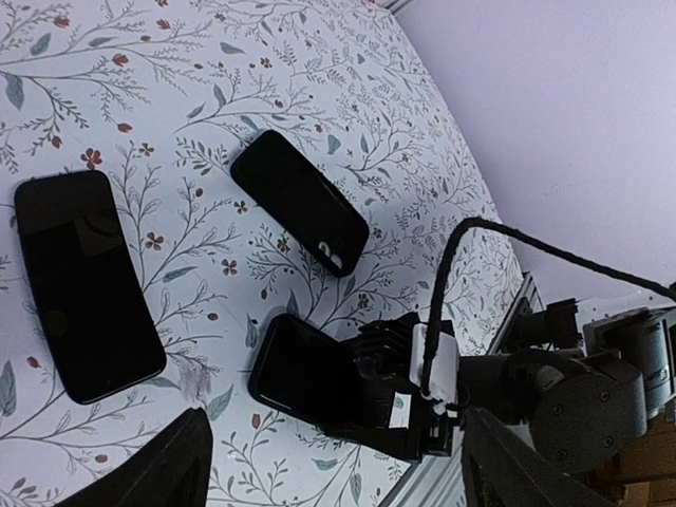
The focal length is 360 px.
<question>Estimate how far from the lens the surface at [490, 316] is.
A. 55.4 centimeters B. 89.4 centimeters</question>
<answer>A. 55.4 centimeters</answer>
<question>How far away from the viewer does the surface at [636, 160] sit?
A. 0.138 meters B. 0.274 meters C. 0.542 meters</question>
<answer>C. 0.542 meters</answer>
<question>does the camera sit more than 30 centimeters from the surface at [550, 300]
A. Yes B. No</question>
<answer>A. Yes</answer>
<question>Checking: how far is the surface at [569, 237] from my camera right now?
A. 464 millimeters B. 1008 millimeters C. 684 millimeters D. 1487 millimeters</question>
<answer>C. 684 millimeters</answer>
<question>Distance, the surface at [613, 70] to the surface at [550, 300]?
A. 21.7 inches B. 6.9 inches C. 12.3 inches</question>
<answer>A. 21.7 inches</answer>
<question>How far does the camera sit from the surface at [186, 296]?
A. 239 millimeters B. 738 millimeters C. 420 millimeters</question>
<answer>A. 239 millimeters</answer>
